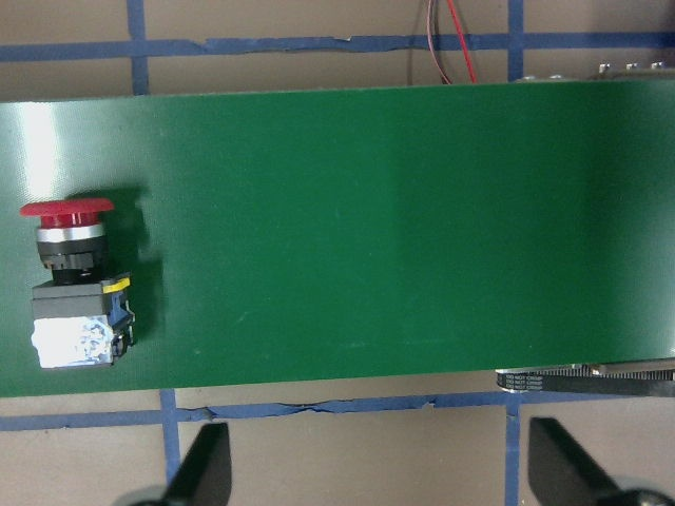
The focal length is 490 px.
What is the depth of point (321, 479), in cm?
34.7
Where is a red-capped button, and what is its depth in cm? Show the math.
Pixel: (78, 211)
Opposite edges: (66, 201), (68, 227)
Size in pixels = sqrt((68 - 66)^2 + (227 - 201)^2) = 26 px
Physical size: about 1.3 cm
Depth = focal length * physical size / size in pixels = 490 * 1.3 / 26 = 24.5 cm
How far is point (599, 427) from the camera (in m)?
0.353
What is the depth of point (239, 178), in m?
0.249
